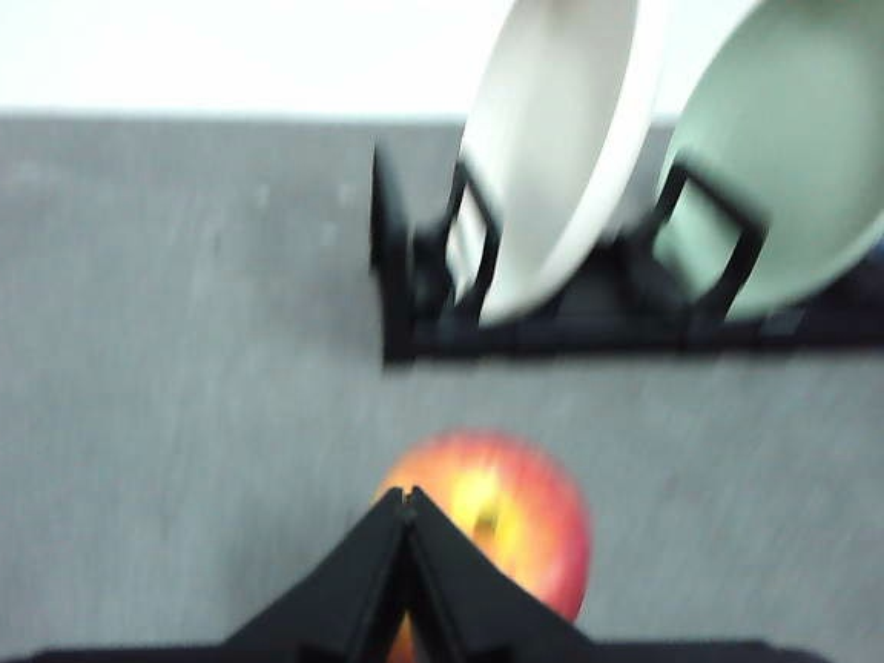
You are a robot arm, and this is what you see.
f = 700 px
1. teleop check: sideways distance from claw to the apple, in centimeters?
right by 2.9 centimeters
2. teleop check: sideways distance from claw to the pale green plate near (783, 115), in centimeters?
right by 22.0 centimeters
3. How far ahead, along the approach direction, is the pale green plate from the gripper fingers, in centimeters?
around 32.9 centimeters
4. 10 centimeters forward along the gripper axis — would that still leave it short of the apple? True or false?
false
